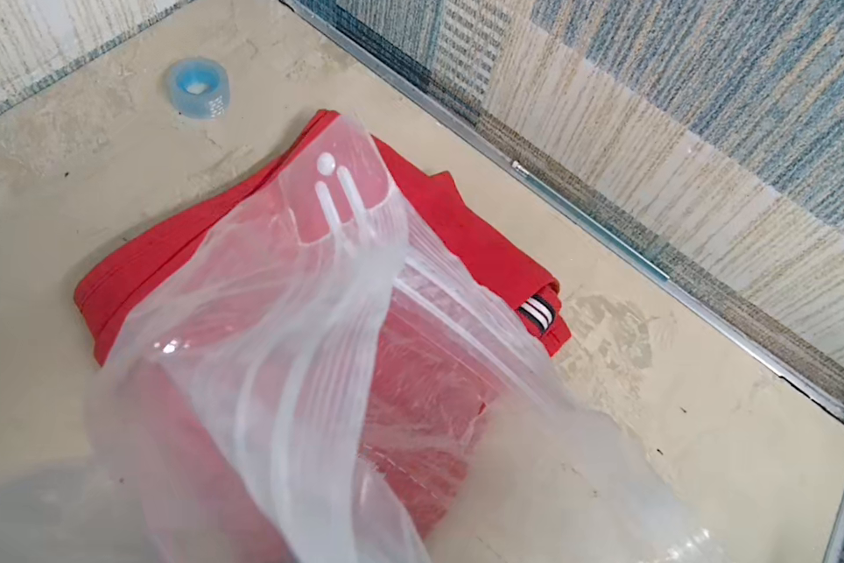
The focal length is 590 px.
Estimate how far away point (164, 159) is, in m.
0.498
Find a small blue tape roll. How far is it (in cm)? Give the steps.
Location: (196, 87)
Edge pixels: (165, 88), (229, 88)
Size in pixels = 229 - 165 = 64 px
Actual size ≈ 5.4 cm
Distance = focal length * actual size / size in pixels = 590 * 5.4 / 64 = 49.8 cm
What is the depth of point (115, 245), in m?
0.457
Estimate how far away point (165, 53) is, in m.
0.552
